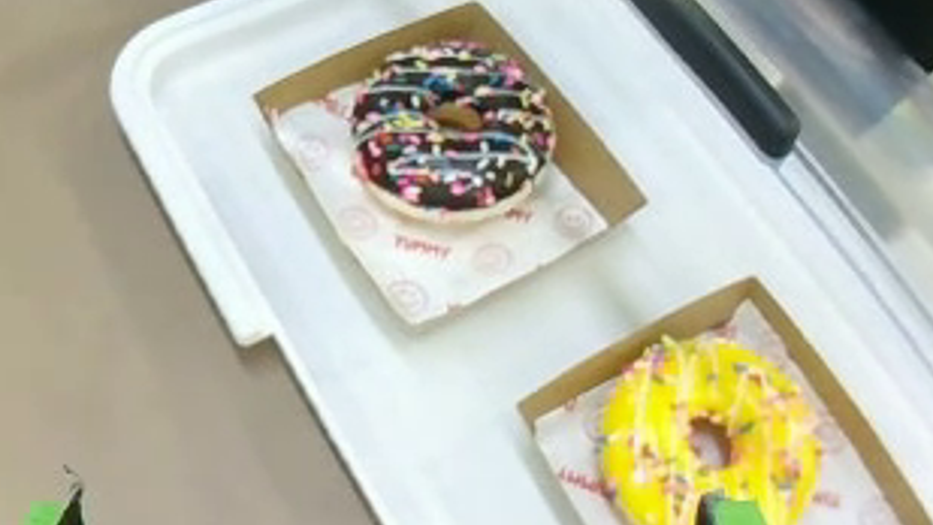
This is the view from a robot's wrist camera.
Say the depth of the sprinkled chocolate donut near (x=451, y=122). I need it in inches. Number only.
19.4
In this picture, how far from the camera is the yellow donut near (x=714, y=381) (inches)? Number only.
17.0
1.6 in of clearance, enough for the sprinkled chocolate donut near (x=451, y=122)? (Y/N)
N
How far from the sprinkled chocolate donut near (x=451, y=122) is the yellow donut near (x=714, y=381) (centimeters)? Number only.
16.4
